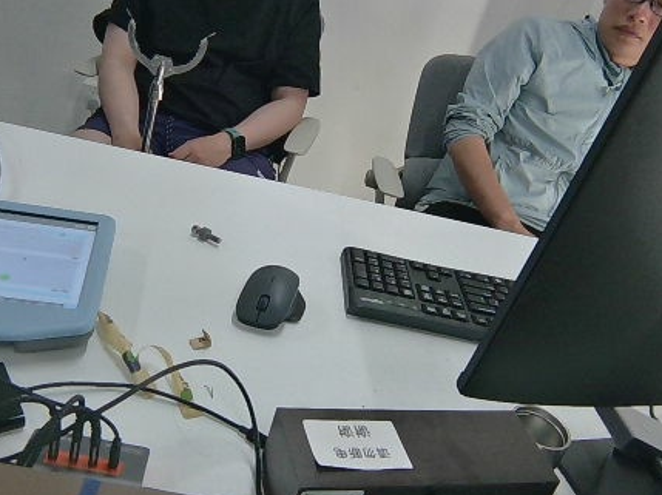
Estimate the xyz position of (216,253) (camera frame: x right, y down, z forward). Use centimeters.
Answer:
(-14.0, 0.8, 87.1)

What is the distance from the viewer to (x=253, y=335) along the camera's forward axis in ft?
2.490

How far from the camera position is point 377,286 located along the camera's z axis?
875 millimetres

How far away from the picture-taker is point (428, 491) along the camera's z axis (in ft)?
1.840

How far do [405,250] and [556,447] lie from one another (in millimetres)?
401

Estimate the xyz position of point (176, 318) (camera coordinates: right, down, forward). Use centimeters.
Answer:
(-16.2, 7.5, 74.6)

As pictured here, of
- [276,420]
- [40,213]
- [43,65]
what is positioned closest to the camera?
[276,420]

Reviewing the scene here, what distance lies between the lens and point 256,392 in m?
0.689

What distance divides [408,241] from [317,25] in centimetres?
83.1

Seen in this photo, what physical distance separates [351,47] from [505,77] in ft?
2.775

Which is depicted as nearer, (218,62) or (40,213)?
(40,213)

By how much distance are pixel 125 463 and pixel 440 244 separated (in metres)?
0.626

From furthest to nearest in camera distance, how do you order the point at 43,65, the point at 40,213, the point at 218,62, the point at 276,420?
1. the point at 43,65
2. the point at 218,62
3. the point at 40,213
4. the point at 276,420

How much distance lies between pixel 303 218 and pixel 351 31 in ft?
4.459

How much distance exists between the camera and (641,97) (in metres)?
0.412

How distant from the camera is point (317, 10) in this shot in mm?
1667

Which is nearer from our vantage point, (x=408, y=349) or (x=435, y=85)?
(x=408, y=349)

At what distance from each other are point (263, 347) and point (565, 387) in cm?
30.9

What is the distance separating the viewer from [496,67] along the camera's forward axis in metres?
1.504

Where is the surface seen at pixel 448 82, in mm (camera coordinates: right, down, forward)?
(267, -377, 1634)

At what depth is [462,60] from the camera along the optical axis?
164.2cm

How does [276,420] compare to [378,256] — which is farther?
[378,256]

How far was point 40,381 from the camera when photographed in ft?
2.035
